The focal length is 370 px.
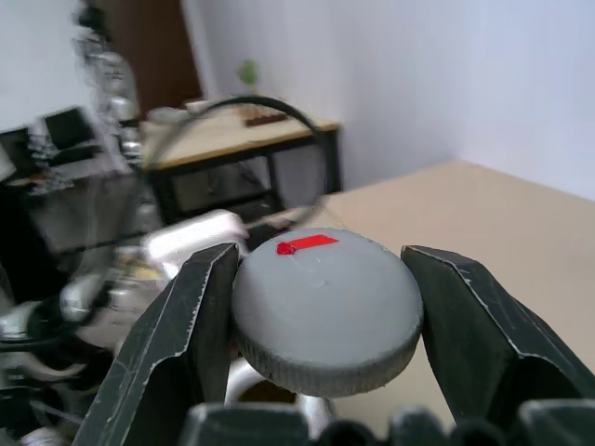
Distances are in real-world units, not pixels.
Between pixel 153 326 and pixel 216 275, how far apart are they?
1.9 cm

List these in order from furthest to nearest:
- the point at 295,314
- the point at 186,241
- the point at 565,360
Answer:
1. the point at 186,241
2. the point at 295,314
3. the point at 565,360

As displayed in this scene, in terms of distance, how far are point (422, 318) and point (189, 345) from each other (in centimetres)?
5.1

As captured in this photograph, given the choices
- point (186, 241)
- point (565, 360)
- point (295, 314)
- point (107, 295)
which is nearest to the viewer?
point (565, 360)

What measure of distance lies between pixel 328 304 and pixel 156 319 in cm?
3.7

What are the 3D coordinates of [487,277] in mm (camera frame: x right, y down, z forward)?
(39, 11, 73)

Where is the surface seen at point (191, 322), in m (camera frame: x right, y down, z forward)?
(-0.017, 0.017, 0.063)

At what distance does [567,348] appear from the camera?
2.39 inches

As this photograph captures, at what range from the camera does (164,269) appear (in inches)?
6.39

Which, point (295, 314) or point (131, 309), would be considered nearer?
point (295, 314)

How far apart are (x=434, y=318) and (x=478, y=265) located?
15mm

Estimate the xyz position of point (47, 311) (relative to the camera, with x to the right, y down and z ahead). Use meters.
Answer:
(-0.186, 0.068, 0.274)

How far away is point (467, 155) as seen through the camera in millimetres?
809

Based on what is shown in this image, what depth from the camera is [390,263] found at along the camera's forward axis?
9.4 centimetres

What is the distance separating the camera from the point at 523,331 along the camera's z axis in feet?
0.202

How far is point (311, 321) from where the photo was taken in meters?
0.080

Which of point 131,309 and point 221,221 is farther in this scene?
point 131,309

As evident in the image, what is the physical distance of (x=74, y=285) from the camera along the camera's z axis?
0.899 feet

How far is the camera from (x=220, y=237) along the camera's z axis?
15.8 cm

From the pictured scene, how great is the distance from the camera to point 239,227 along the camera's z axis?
162mm

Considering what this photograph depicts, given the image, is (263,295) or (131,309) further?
(131,309)

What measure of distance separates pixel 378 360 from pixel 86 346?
0.275 meters

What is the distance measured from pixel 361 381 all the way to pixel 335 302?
0.018m
